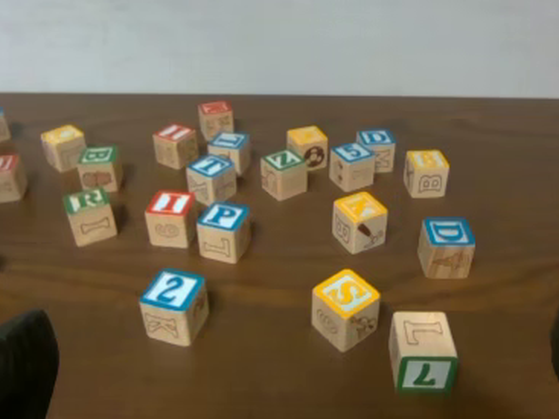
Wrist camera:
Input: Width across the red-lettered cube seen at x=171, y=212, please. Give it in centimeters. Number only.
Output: 3.5
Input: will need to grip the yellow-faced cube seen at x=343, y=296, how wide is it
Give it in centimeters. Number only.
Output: 4.0
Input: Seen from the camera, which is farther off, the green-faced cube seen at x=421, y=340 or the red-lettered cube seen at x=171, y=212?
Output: red-lettered cube
